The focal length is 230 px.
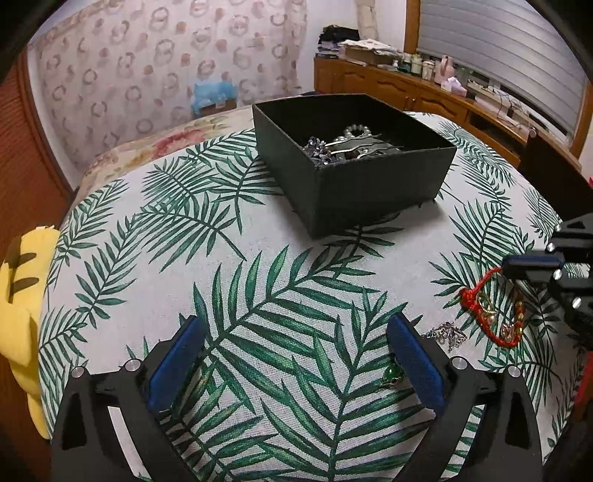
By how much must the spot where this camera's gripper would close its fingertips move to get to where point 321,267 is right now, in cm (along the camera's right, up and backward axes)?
(1.5, 2.6, -0.7)

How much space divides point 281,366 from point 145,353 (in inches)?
3.19

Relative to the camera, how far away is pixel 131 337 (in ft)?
0.35

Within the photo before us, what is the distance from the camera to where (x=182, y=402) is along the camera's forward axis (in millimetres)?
88

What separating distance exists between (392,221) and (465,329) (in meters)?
0.09

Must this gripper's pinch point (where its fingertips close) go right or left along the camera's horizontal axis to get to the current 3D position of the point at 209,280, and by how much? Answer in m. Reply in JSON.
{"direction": "left", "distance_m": 0.053}

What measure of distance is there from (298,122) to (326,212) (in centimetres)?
12.5

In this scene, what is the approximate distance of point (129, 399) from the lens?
1.83 inches

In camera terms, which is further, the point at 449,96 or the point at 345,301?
the point at 449,96

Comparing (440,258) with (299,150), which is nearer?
(299,150)

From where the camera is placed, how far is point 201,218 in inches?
6.47

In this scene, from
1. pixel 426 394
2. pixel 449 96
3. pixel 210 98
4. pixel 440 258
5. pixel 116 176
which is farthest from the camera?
pixel 210 98

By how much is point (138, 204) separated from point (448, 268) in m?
0.27

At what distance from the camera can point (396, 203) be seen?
0.505 ft

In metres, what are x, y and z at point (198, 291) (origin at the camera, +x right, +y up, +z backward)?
(-0.060, -0.024, -0.128)

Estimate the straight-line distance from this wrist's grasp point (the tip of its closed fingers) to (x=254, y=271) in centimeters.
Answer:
3.4

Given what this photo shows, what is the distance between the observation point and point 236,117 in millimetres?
1014

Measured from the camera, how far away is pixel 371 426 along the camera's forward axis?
0.08 metres

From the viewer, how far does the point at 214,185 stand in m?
0.19

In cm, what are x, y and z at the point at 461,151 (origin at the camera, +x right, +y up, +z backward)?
(24.6, 15.1, -24.9)

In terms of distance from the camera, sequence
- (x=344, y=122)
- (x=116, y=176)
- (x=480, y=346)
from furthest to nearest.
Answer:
(x=116, y=176), (x=344, y=122), (x=480, y=346)

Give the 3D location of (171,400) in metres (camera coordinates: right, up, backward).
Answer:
(-0.049, -0.058, -0.066)

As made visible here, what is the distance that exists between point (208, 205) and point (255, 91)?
200.3cm

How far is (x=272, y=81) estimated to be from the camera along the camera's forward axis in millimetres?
1592

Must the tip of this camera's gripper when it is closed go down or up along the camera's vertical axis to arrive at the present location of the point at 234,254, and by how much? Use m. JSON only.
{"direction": "up", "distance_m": 0.034}

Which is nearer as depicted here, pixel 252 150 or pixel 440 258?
pixel 440 258

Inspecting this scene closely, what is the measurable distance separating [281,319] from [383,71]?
5.633 ft
